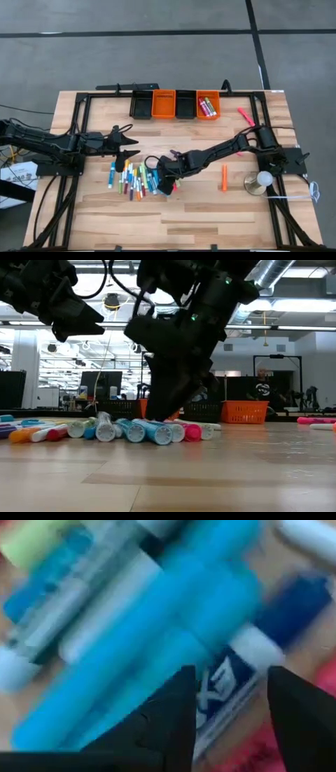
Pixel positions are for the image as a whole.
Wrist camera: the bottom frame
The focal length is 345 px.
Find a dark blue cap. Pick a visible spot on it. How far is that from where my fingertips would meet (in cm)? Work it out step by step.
Where the fingertips would meet: pixel (232, 676), depth ≈ 10.9 cm
Dark blue cap: pixel (267, 632), depth ≈ 11.2 cm
Forward = object depth - fingertip depth = 11.2 - 10.9 = 0.3 cm
Right of the fingertips ≈ 1.2 cm
Down from the fingertips ≈ -1.4 cm
Straight-line distance = sqrt(forward^2 + right^2 + down^2) = sqrt(0.3^2 + 1.2^2 + (-1.4)^2) = 1.9 cm
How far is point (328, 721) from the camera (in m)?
0.068
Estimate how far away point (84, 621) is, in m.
0.127
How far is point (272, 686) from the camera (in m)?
0.097
